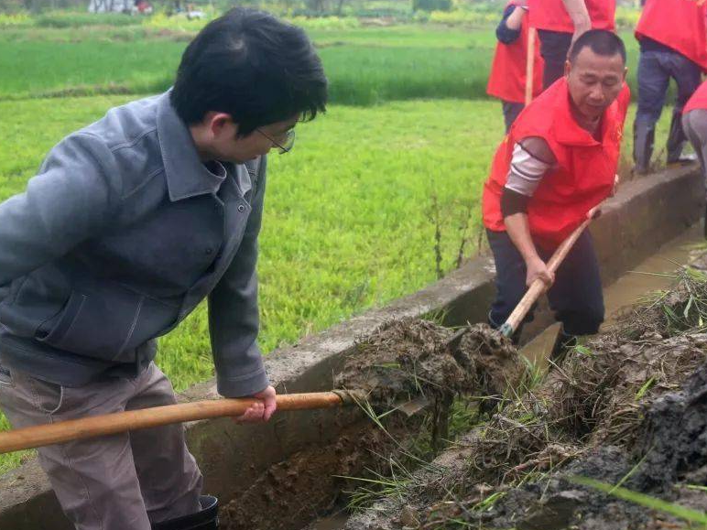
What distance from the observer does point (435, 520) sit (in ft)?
6.59

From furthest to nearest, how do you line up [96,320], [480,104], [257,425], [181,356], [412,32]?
[412,32] → [480,104] → [181,356] → [257,425] → [96,320]

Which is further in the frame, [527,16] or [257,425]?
[527,16]

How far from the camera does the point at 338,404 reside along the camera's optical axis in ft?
10.2

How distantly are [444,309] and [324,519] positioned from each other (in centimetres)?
113

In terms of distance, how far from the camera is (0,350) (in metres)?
2.14

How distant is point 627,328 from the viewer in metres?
3.38

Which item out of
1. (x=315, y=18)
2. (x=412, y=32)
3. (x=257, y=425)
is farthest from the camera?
(x=315, y=18)

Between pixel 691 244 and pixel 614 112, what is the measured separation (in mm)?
2655

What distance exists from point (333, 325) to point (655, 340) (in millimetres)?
1384

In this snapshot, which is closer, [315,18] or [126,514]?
[126,514]

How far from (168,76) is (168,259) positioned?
517 inches

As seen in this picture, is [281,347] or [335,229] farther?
[335,229]

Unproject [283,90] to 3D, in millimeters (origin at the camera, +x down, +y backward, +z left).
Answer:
(-368, -1989, 148)

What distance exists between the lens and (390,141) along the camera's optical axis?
975 cm

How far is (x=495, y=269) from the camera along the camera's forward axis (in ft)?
14.4

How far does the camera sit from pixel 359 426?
3564 mm

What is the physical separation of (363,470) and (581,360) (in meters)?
0.99

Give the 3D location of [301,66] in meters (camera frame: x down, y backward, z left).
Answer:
(-0.42, -1.99, 0.11)

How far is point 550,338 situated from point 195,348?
1936mm

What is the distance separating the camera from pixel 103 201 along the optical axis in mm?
1926

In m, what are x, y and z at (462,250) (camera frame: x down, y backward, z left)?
(-0.08, -5.29, -0.61)

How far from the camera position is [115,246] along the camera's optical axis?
2.04m
